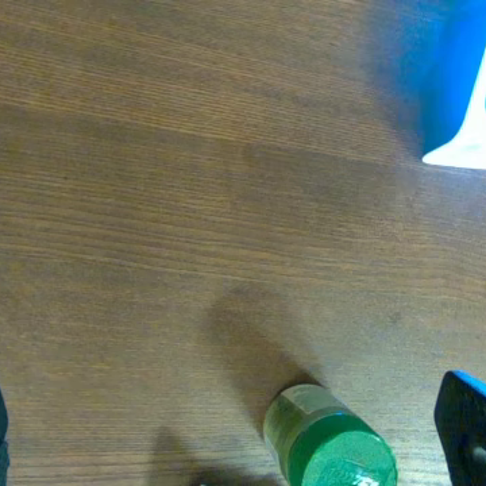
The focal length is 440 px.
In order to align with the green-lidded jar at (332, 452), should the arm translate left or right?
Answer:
right
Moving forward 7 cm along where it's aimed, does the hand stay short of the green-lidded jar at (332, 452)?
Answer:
yes
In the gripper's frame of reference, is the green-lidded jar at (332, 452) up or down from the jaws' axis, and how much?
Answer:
down 16.4 cm
